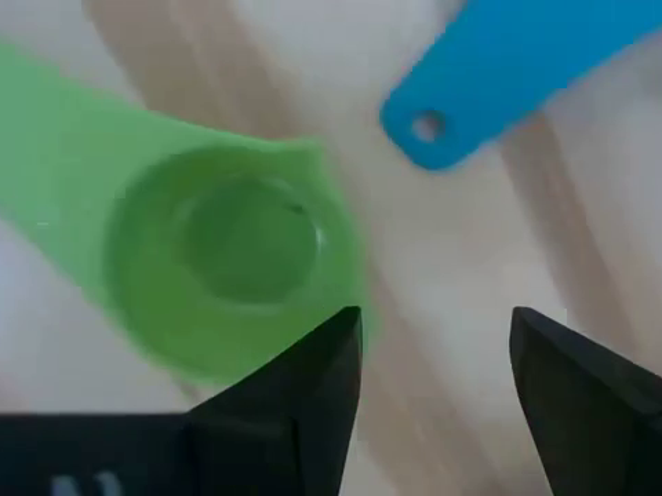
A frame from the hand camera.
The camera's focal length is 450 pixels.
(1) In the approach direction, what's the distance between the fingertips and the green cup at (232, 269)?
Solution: Looking down the gripper's axis, the fingertips are behind the green cup at (232, 269) by 3 centimeters.
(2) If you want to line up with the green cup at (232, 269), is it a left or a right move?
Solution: To grasp the green cup at (232, 269), the jaws have to slide left.
